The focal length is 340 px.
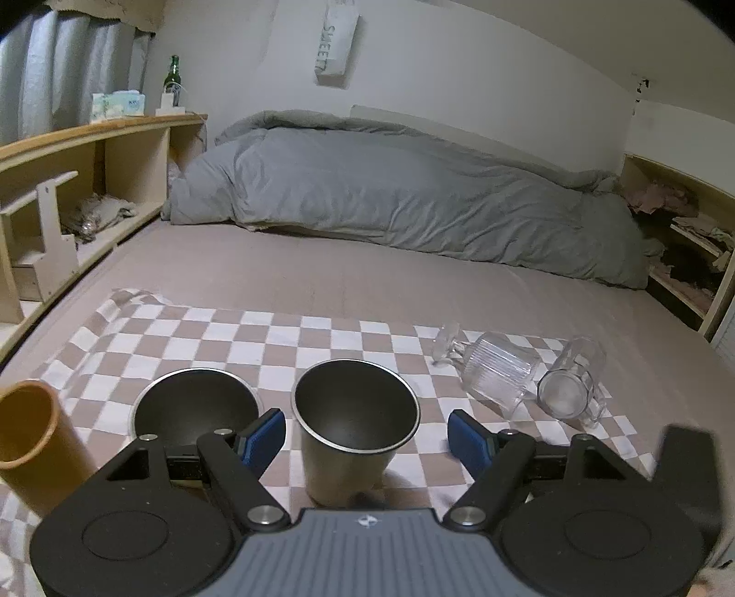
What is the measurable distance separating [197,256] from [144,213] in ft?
0.986

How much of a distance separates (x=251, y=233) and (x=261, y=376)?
2.171ft

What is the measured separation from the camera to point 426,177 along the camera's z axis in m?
1.010

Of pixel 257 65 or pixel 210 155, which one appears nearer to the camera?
pixel 210 155

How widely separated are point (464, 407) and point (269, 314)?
0.921ft

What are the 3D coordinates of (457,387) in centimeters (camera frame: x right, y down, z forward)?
(11.0, 6.4, 40.2)

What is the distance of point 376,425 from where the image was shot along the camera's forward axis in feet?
0.801

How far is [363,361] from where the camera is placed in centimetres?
25.1

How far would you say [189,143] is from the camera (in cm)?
105.4

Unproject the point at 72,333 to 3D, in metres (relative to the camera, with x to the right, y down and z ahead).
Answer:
(-0.462, -0.003, 0.391)

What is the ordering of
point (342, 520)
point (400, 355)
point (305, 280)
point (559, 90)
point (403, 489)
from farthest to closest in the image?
1. point (559, 90)
2. point (305, 280)
3. point (400, 355)
4. point (403, 489)
5. point (342, 520)

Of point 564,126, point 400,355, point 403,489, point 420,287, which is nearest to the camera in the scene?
point 403,489

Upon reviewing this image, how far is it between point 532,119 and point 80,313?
1.675m

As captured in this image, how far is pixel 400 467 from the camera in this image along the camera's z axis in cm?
29.9

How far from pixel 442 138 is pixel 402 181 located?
0.408 m

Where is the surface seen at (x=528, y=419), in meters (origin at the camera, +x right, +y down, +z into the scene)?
(0.196, 0.103, 0.374)

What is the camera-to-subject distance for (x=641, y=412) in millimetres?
537

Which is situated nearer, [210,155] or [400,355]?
[400,355]

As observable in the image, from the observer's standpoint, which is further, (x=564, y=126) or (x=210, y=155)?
(x=564, y=126)

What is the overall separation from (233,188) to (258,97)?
52.2 centimetres

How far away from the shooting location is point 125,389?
29.3 centimetres

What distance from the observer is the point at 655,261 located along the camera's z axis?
1229 millimetres

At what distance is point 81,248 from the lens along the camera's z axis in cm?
56.4
